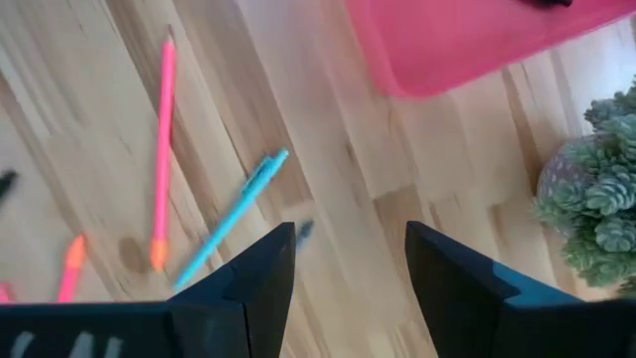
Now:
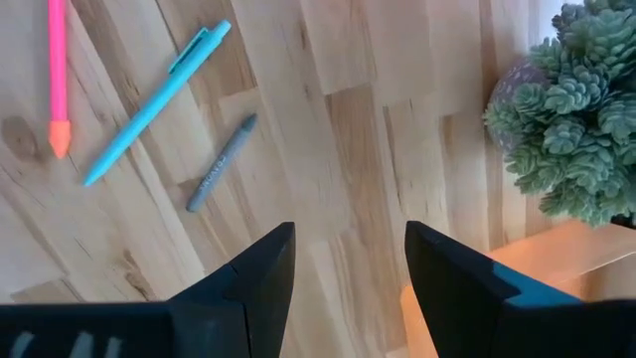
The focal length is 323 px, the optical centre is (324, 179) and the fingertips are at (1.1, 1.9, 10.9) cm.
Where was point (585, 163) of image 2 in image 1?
out of view
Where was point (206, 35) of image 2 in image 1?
[269, 162]
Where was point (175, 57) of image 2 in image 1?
[245, 182]
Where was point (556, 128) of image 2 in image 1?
[607, 226]
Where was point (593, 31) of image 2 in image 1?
[624, 133]
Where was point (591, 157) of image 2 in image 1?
out of view
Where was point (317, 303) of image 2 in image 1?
out of view
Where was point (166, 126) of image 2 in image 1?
[238, 237]
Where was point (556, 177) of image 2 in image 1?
[621, 273]
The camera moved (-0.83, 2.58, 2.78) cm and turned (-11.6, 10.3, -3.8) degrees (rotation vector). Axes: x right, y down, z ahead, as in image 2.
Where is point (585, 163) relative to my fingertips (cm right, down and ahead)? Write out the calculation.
In image 1: out of view, so can't triangulate
Depth by eye ~ 17.7 cm
Right of the camera ~ 14.5 cm
Down from the camera ~ -0.9 cm
From the fingertips = (right, down, depth) - fingertips = (14.5, -0.9, 17.7) - (1.1, 1.9, 10.9) = (13.4, -2.8, 6.8) cm
Between the fingers? no
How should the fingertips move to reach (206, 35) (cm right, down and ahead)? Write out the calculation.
In image 1: (269, 162)
Lens distortion: small
Without the rotation = (269, 162) rotated by (11.6, -10.3, 3.8) degrees = (207, 86)
Parallax in y = 86 - 35 = 51 px
Pixels from centre = 86 - 179 = -93 px
Depth = (focal length * move down - pixels from centre * move ahead) / parallax = (323 * 2.58 - (-93) * 2.78) / 51 = (833.34 - (-258.54)) / 51 = 1091.88 / 51 = 21.4 cm
Right of the camera = (x - centre x) * depth / focal length = (206 - 324) * 21.4 / 323 = -7.8 cm
Down from the camera = (y - centre y) * depth / focal length = (35 - 179) * 21.4 / 323 = -9.5 cm
From the fingertips = (right, down, depth) - fingertips = (-7.8, -9.5, 21.4) - (1.1, 1.9, 10.9) = (-8.9, -11.4, 10.5) cm
Between the fingers? no
